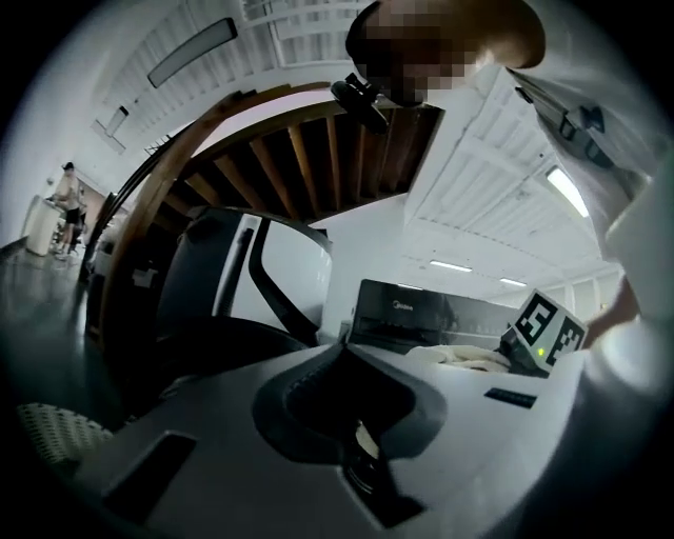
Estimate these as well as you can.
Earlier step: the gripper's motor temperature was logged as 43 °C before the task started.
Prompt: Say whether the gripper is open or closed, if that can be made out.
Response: Can't tell from this view

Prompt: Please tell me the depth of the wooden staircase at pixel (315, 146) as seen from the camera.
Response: 109.2 cm

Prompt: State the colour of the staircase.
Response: The staircase is brown.

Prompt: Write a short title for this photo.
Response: Fisheye workshop view beneath a staircase

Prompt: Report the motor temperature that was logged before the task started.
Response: The logged motor temperature was 43 °C.

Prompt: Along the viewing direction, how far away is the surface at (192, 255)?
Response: 45.1 cm

